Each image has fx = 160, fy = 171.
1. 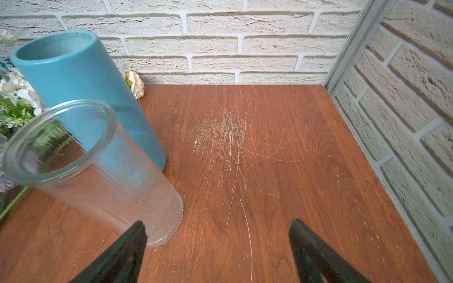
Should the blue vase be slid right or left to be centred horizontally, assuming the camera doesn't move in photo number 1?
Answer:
right
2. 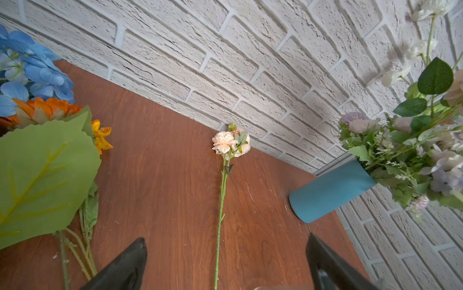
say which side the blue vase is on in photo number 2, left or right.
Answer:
right
